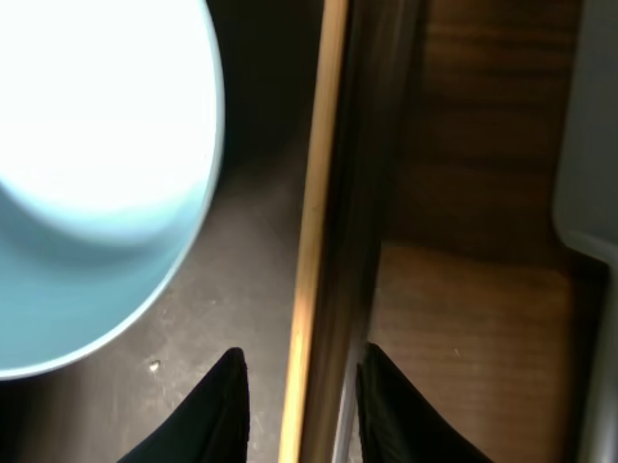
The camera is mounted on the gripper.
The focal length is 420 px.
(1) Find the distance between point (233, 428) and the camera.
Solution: It's 7.7 cm away.
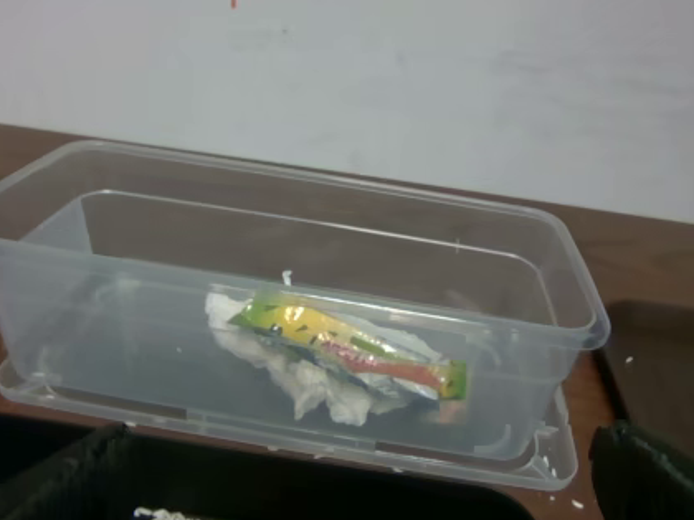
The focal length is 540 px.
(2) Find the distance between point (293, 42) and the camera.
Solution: It's 56.0 cm away.
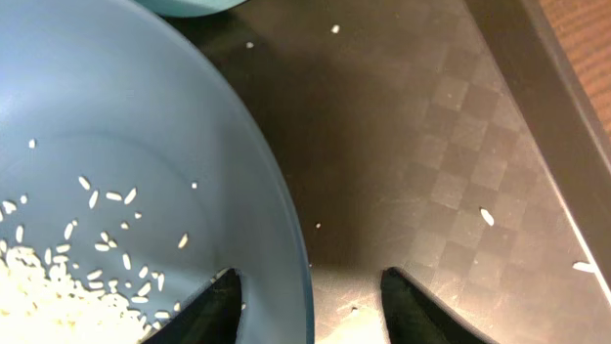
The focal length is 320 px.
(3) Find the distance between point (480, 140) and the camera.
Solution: It's 12.6 cm away.
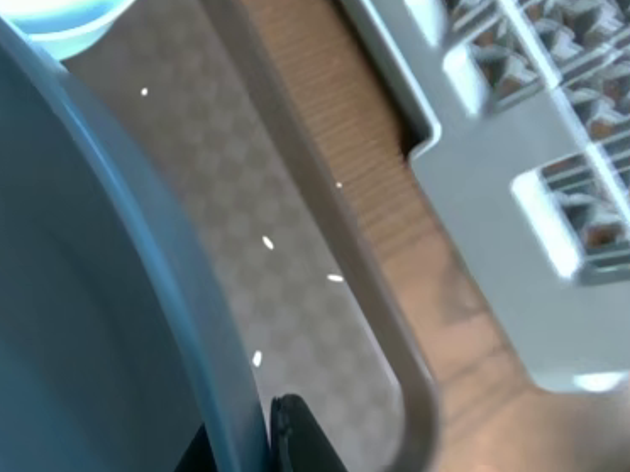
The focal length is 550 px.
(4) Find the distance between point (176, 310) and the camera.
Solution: It's 6.5 cm away.
